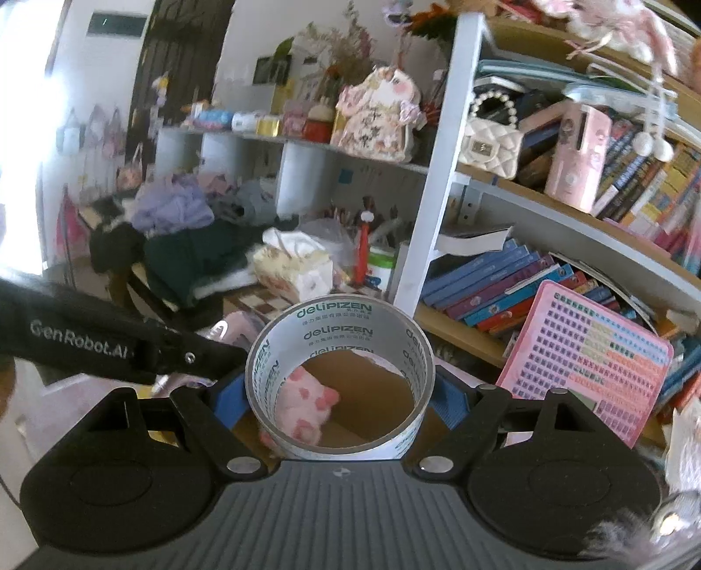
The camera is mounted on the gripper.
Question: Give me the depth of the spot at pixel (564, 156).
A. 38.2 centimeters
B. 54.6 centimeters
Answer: A

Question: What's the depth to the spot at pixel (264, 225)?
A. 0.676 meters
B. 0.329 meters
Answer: A

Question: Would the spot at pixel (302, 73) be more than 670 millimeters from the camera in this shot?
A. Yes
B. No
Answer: A

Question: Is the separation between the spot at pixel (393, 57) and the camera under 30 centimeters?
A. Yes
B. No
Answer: B

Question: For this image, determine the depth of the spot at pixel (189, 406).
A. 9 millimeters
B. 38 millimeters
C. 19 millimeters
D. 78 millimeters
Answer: D

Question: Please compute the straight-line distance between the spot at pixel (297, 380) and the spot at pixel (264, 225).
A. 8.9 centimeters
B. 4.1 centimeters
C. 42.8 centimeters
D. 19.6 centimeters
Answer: C

